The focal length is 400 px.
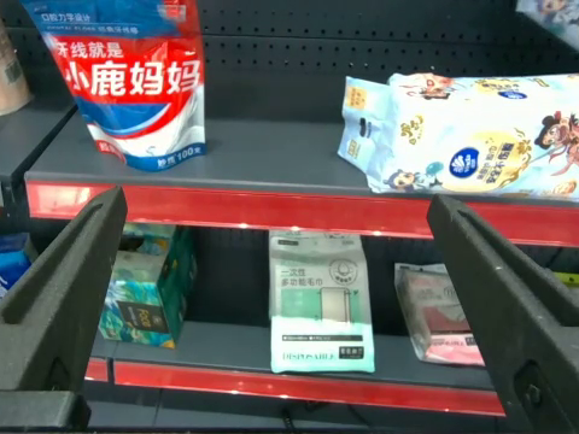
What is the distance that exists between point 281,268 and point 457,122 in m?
0.399

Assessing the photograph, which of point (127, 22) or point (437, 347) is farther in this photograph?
point (437, 347)

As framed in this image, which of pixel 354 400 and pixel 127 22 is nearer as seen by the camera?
pixel 127 22

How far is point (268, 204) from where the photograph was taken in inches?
15.32

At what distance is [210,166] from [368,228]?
0.558 feet

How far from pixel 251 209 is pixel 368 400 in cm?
44.8

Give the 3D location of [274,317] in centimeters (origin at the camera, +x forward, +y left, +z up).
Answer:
(64.4, 2.6, -16.4)

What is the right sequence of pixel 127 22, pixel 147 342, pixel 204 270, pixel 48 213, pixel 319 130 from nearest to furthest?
pixel 127 22 → pixel 48 213 → pixel 319 130 → pixel 147 342 → pixel 204 270

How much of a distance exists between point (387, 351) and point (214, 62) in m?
0.545

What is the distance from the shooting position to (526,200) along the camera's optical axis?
0.402m

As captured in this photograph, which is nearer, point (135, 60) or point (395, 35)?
point (135, 60)

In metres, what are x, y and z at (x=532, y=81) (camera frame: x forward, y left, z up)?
(0.382, -0.215, 0.121)

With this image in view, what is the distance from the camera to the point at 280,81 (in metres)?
0.576

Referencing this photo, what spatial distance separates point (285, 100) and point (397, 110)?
0.218 metres

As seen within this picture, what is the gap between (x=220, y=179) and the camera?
392 mm

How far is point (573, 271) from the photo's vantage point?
827 millimetres

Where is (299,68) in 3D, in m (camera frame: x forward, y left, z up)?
(0.593, -0.014, 0.217)

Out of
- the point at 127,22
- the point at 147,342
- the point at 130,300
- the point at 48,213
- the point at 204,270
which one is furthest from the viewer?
the point at 204,270

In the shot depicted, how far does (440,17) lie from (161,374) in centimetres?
66.7

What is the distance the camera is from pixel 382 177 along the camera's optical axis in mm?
387

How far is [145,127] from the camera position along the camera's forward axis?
1.210ft

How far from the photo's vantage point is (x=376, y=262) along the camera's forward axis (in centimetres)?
82.2

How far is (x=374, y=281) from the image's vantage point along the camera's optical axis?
0.792 m
